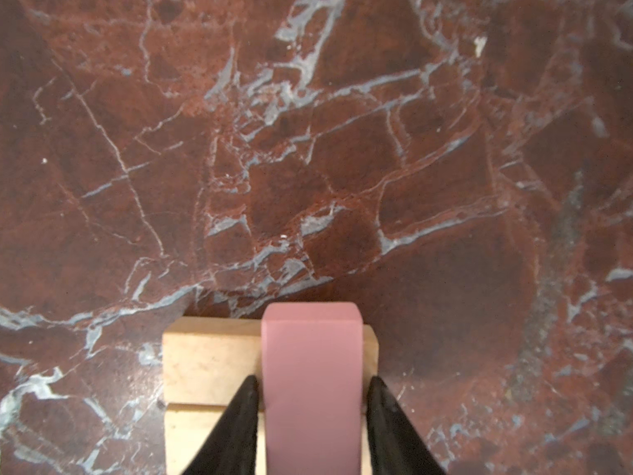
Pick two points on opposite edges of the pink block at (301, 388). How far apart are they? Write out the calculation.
True size ≈ 2.9 cm
Endpoints: (263, 388), (362, 388)
Size in the image = 362 - 263 = 99 px
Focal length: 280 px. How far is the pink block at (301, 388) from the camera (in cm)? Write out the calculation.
Distance = focal length · true size / size in the image = 280 · 2.9 / 99 = 8.2 cm
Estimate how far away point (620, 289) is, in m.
0.108
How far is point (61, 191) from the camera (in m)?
0.108
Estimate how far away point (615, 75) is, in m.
0.101
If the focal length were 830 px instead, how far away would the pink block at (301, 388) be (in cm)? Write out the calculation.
Distance = focal length · true size / size in the image = 830 · 2.9 / 99 = 24.3 cm
